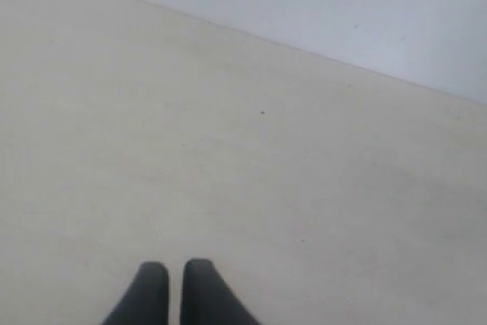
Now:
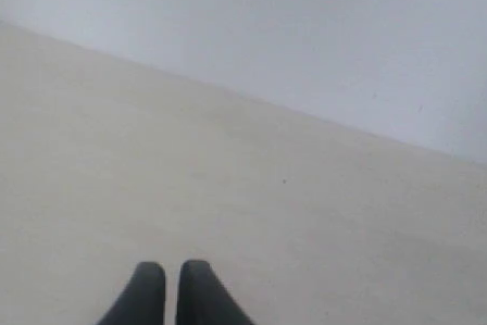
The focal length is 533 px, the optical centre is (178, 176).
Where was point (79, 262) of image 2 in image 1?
[43, 191]
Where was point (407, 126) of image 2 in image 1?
[385, 59]
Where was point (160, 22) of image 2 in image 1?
out of view
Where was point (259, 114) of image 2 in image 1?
[235, 43]
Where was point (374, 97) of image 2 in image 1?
[354, 27]
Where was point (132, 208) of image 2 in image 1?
[99, 136]
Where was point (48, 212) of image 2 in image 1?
[10, 139]
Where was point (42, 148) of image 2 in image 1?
[4, 71]
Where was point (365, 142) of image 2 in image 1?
[343, 75]
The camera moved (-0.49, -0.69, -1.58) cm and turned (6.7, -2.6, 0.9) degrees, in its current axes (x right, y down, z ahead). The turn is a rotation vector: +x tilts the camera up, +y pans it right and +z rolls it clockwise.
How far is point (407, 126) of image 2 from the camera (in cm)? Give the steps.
Same point in image 1: (385, 59)
Lens distortion: small
Without the rotation = (385, 59) rotated by (-6.7, 2.6, -0.9) degrees = (408, 118)
Shift in y = 118 - 126 = -8 px, too small to triangulate
Estimated depth ≈ 64.9 cm
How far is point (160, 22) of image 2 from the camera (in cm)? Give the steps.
Same point in image 1: out of view, so can't triangulate
Estimated depth ≈ 65.9 cm
